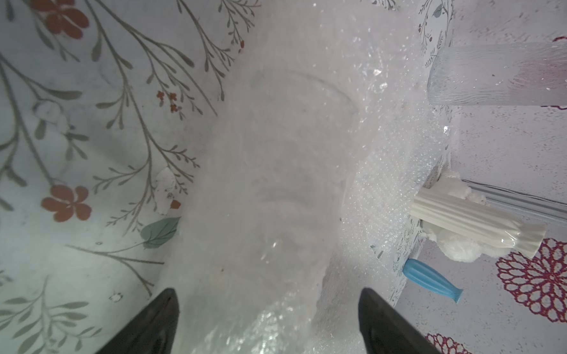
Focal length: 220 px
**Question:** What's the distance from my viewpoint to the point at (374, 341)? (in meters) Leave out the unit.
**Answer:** 0.085

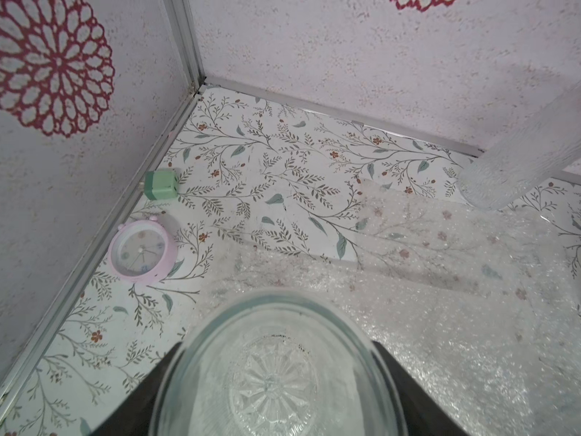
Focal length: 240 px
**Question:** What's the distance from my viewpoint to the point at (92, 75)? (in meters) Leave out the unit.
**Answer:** 0.337

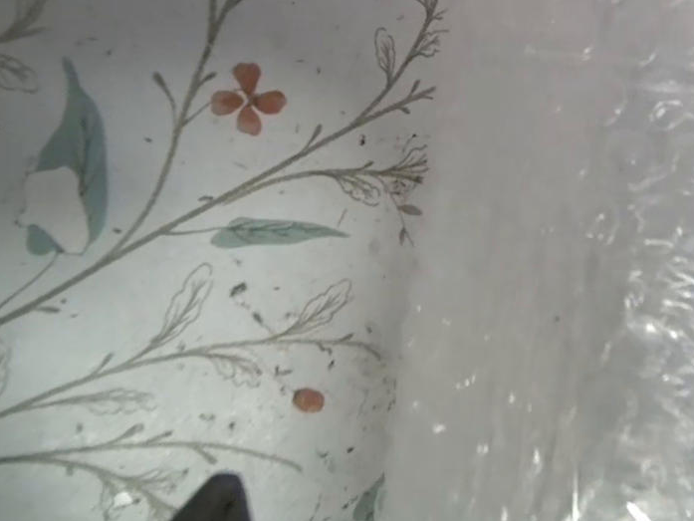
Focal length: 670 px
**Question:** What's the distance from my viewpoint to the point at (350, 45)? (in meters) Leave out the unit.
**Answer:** 0.145

